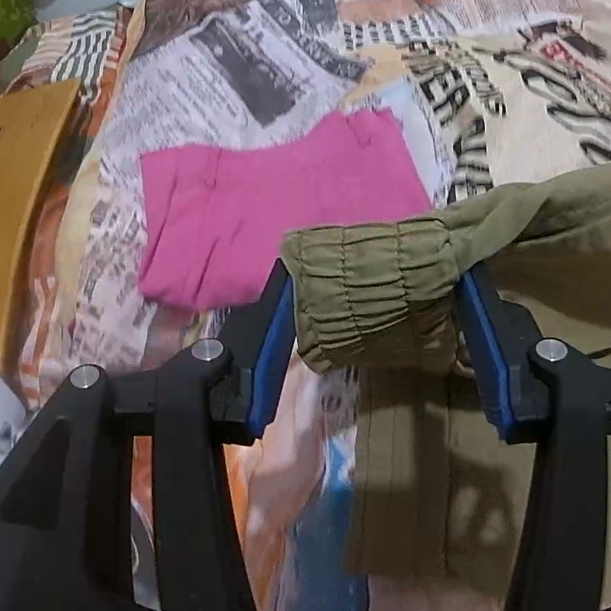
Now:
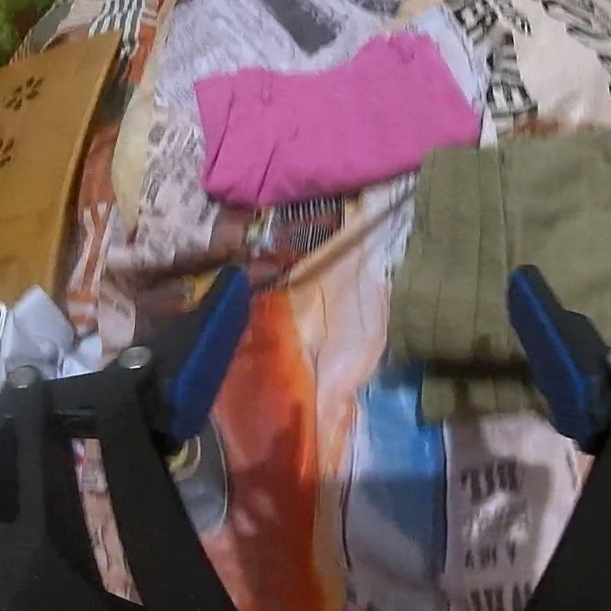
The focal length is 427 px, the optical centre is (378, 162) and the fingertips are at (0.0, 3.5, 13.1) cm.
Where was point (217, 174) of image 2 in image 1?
[153, 273]
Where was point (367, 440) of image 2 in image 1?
[293, 574]
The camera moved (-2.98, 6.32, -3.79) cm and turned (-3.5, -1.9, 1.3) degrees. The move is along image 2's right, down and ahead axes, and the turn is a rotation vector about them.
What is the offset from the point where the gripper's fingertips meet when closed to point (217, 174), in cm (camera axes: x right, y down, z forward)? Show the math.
In image 1: (153, 273)
Lens distortion: too large to triangulate
Depth ≈ 34.8 cm
Right of the camera ≈ -13.8 cm
Down from the camera ≈ 1.0 cm
From the fingertips = (right, down, depth) - fingertips = (-13.8, 1.0, 34.8) - (0.0, 3.5, 13.1) = (-13.8, -2.5, 21.7) cm
Between the fingers? no
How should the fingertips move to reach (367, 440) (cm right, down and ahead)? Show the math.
In image 1: (293, 574)
Lens distortion: too large to triangulate
Depth ≈ 19.6 cm
Right of the camera ≈ -0.6 cm
Down from the camera ≈ 15.0 cm
From the fingertips = (right, down, depth) - fingertips = (-0.6, 15.0, 19.6) - (0.0, 3.5, 13.1) = (-0.6, 11.5, 6.5) cm
Between the fingers? no
